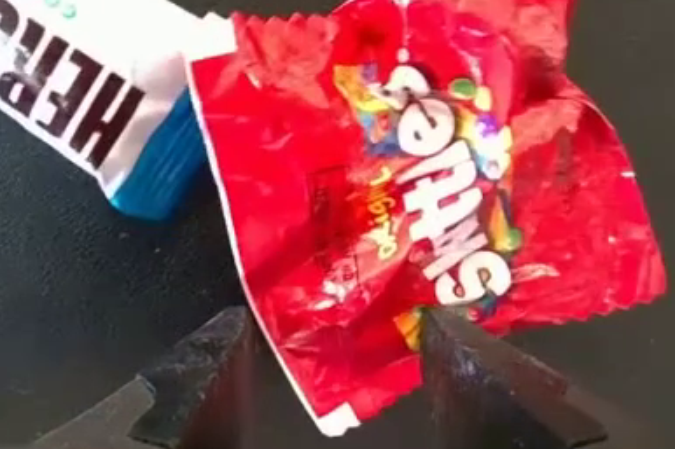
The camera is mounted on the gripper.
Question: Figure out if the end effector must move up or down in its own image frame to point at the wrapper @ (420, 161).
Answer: up

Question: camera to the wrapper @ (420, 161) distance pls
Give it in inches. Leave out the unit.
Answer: 3.6

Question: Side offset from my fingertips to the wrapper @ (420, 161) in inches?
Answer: right by 0.4

